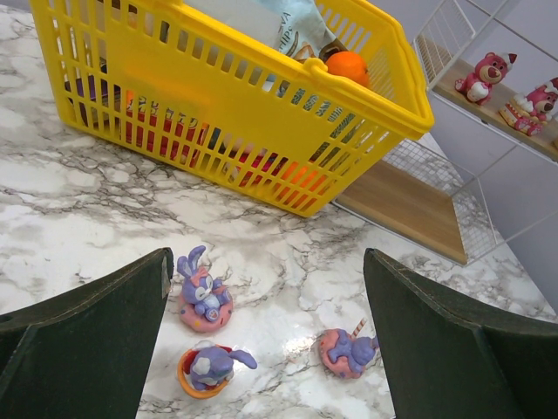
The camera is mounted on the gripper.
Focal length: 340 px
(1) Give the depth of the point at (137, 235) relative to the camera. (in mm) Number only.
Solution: 413
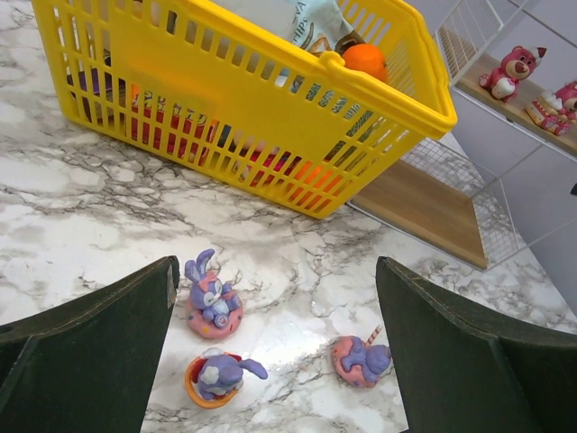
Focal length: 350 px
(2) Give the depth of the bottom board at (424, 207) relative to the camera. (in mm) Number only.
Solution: 665
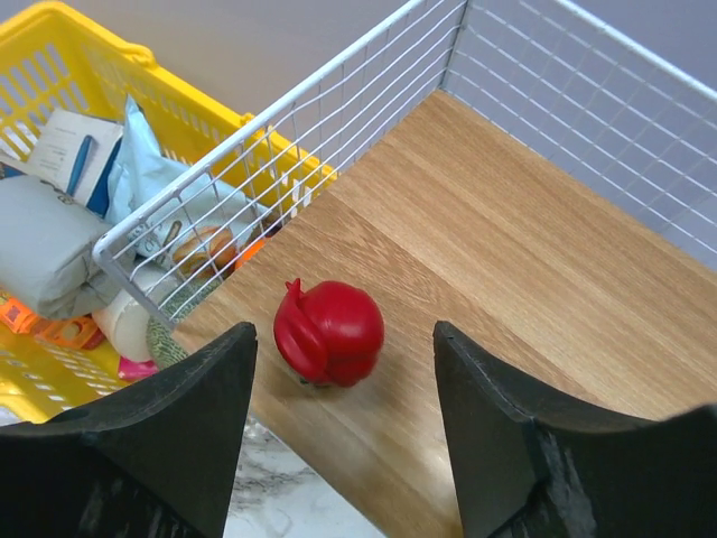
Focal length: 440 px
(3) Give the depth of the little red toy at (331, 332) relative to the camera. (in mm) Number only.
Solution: 131
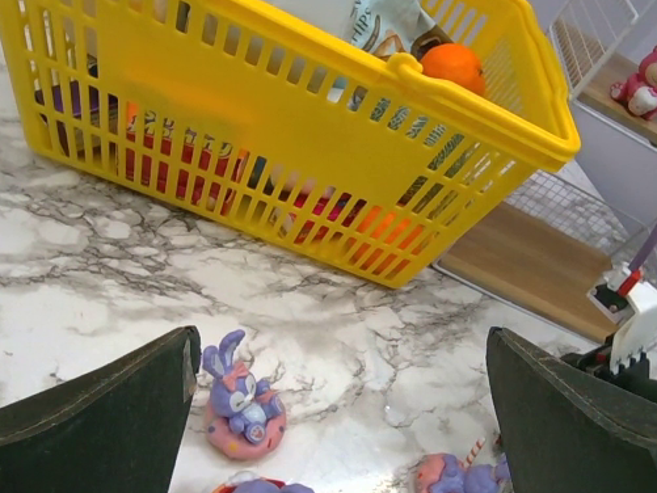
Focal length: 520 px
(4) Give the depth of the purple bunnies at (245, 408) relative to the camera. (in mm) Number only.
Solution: 372
